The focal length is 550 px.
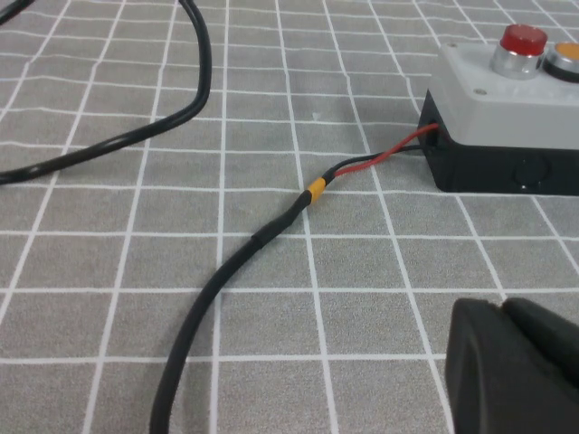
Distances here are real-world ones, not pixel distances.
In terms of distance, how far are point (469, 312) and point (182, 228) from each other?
0.710ft

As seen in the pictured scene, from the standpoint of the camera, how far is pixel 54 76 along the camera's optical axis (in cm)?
41.3

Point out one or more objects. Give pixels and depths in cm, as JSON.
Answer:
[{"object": "box", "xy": [507, 103], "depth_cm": 29.9}, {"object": "button switch", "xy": [524, 41], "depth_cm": 30.5}]

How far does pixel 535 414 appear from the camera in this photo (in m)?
0.073

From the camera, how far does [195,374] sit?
0.236 meters

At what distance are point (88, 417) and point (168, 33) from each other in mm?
359

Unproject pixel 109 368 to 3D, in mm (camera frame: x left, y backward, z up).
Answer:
(74, -236, -62)

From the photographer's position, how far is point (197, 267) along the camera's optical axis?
282mm

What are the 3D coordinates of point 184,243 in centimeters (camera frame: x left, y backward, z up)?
(5.4, -29.4, -1.1)

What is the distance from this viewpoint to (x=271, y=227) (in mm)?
299

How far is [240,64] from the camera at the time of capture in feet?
1.471

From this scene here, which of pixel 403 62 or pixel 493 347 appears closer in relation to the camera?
pixel 493 347

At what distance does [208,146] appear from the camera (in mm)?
361

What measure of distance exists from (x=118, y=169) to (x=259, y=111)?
0.371 ft

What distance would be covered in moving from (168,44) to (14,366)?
0.315 m

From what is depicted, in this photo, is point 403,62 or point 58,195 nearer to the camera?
point 58,195

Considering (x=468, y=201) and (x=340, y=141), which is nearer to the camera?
(x=468, y=201)

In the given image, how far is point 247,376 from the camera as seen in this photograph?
9.33 inches
